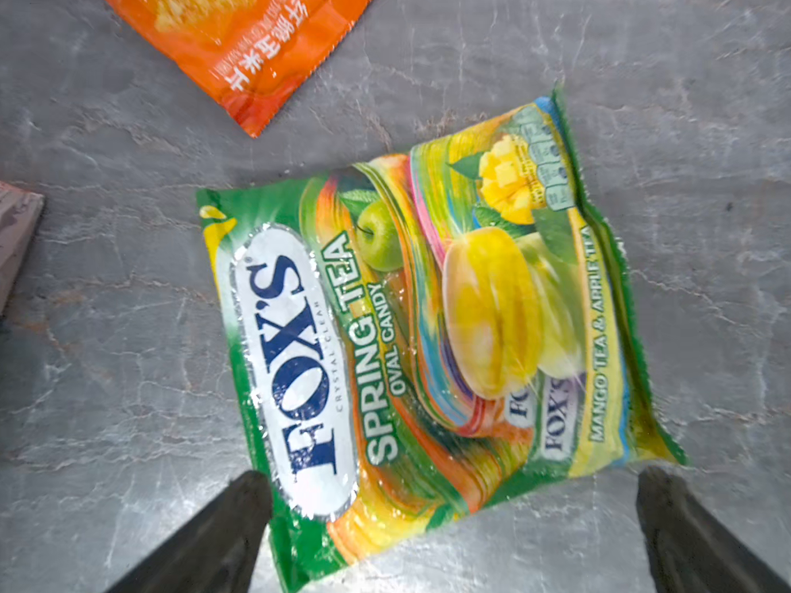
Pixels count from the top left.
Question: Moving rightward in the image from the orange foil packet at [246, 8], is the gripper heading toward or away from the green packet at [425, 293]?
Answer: Toward

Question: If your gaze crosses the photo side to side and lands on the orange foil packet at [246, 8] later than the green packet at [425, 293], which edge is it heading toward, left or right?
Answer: Left

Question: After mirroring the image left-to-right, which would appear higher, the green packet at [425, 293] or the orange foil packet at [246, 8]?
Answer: The orange foil packet

